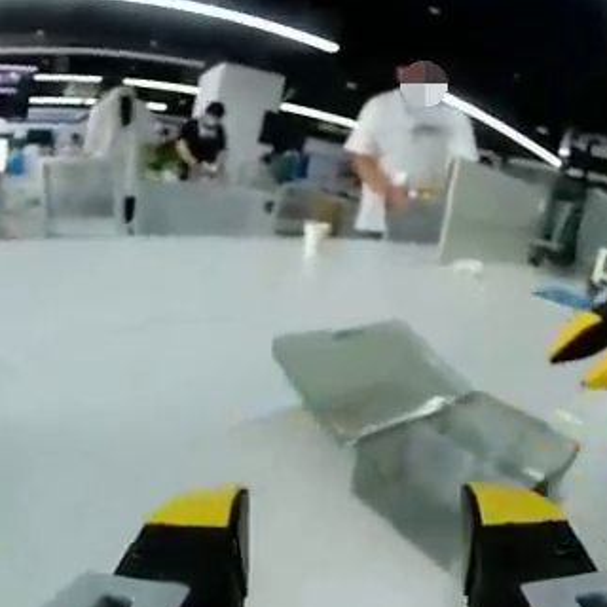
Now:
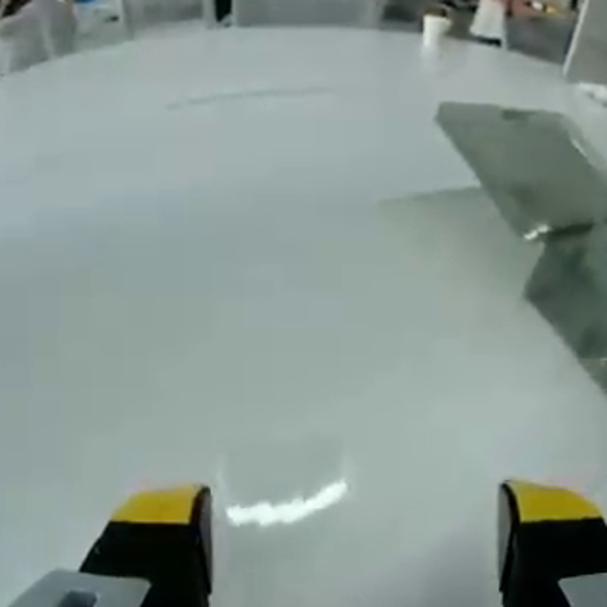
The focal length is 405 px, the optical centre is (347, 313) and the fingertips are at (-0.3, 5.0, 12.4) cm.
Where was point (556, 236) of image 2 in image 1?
[379, 435]
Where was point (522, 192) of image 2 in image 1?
[345, 406]
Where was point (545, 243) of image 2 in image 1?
[359, 448]
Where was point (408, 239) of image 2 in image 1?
[254, 451]
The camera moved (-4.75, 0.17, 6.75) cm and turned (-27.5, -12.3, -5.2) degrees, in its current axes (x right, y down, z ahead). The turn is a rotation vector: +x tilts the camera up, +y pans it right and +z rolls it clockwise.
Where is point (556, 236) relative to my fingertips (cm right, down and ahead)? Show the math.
In image 1: (379, 435)
Lens distortion: too large to triangulate
Depth by eye ≈ 21.0 cm
Right of the camera ≈ 12.1 cm
Down from the camera ≈ -4.5 cm
From the fingertips = (right, down, depth) − fingertips = (12.1, -4.5, 21.0) − (-0.3, 5.0, 12.4) = (12.4, -9.5, 8.6) cm
Between the fingers? no
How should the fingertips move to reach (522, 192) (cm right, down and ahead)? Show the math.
In image 1: (345, 406)
Lens distortion: too large to triangulate
Depth by eye ≈ 23.9 cm
Right of the camera ≈ 11.4 cm
Down from the camera ≈ -7.9 cm
From the fingertips = (right, down, depth) − fingertips = (11.4, -7.9, 23.9) − (-0.3, 5.0, 12.4) = (11.7, -12.9, 11.5) cm
Between the fingers? no
